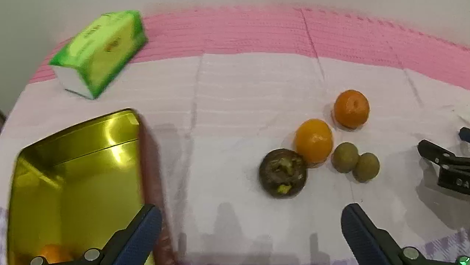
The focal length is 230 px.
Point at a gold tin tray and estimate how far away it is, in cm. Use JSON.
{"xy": [76, 184], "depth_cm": 18.6}
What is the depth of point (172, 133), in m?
0.22
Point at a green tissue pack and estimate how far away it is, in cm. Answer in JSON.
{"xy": [86, 64], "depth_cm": 21.6}
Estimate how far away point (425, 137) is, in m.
0.22
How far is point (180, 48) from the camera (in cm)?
30.1
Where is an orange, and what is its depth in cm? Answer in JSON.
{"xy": [313, 139], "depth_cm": 18.5}
